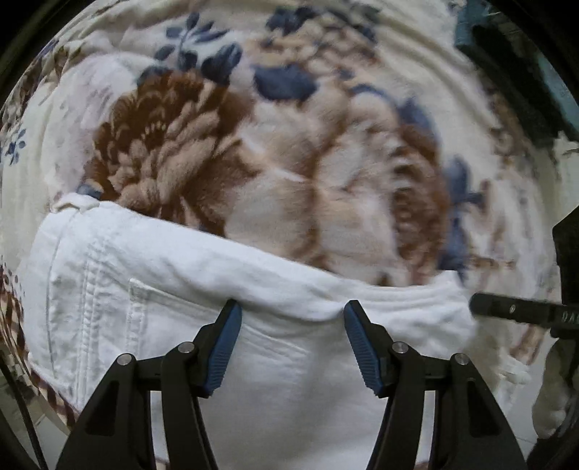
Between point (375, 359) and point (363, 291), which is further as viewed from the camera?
point (363, 291)

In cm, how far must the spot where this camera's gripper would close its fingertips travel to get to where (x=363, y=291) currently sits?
4.9

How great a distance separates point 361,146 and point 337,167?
25 mm

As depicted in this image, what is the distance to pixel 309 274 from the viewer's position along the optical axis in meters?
0.126

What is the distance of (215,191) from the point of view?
0.415ft

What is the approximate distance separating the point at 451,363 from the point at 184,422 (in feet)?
0.314

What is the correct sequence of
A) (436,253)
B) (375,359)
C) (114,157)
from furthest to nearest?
(436,253) > (114,157) > (375,359)

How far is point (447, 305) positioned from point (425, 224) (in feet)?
0.224

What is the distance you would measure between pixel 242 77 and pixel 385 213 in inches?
5.51

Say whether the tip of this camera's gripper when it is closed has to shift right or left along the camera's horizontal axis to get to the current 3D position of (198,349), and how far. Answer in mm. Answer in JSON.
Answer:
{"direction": "left", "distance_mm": 35}

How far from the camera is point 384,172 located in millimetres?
138

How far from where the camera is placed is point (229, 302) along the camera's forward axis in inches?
4.55

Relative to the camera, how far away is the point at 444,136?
14.1cm

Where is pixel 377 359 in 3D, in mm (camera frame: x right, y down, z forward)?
(34, 44, 73)

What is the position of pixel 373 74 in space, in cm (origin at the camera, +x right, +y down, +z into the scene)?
(7.0, -14.1, 13.2)

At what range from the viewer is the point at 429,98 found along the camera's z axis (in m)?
0.134

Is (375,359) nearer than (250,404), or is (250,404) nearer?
(375,359)

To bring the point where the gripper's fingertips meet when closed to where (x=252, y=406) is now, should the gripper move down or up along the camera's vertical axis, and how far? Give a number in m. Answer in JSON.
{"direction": "down", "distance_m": 0.077}

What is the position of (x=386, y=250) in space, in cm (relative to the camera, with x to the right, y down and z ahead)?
(6.6, 0.3, 14.1)

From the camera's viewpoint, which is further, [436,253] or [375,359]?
[436,253]

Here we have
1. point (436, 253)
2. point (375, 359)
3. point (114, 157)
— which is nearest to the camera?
point (375, 359)

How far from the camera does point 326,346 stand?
5.22 inches

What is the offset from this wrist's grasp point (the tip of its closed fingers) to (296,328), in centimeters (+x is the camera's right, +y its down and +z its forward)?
(0.4, 1.4, -0.4)

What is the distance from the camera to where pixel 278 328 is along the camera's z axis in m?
0.127

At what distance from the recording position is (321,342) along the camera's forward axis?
0.131 metres

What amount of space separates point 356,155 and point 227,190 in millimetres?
87

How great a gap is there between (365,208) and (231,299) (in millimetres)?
99
